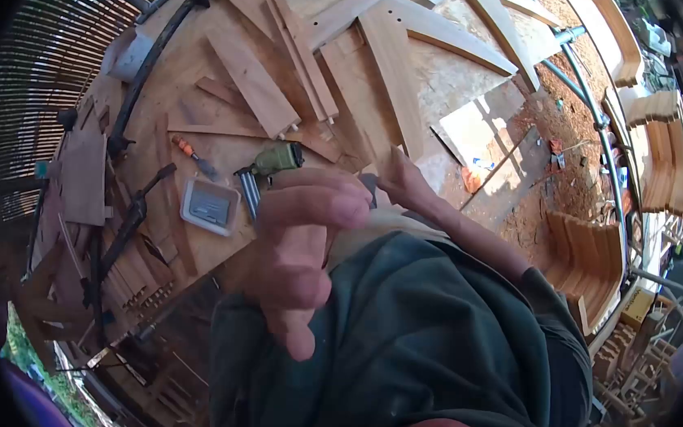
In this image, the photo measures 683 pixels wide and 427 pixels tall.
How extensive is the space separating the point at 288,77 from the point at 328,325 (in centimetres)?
54.9

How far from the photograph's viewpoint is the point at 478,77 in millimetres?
530

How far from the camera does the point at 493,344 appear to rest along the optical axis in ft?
0.54

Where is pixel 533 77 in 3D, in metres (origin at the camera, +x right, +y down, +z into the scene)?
(0.563, -0.393, 0.487)

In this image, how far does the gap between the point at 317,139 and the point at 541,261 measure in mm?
1875

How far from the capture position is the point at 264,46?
0.51 m

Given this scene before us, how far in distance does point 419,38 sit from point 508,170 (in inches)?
49.89

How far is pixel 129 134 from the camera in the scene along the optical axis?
54.0cm

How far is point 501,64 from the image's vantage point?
19.40 inches

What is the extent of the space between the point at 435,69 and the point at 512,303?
22.56 inches

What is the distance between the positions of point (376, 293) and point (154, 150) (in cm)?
68.8

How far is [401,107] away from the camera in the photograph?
1.704 ft

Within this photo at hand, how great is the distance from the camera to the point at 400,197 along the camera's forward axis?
45.5 centimetres

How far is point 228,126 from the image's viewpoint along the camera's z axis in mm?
552

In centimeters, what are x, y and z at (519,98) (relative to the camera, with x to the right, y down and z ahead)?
(125.0, -79.9, 128.8)

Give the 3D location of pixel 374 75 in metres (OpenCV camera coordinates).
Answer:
(0.079, -0.329, 0.531)

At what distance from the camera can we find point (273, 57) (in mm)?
525
